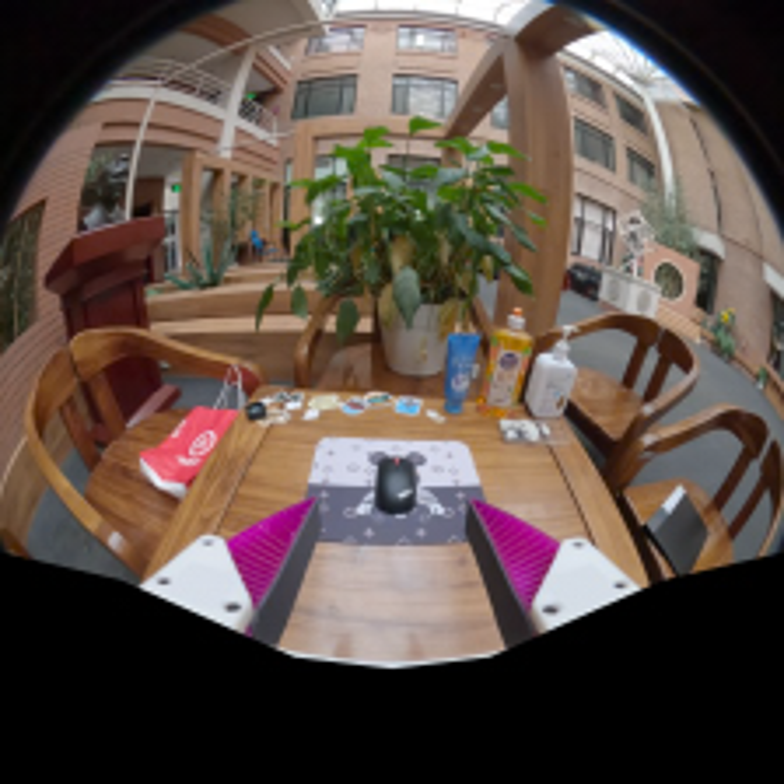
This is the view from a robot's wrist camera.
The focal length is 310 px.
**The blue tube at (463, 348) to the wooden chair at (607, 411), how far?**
0.813 metres

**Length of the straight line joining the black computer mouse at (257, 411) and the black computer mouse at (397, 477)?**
0.306 metres

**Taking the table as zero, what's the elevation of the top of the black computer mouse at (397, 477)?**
0.030 metres

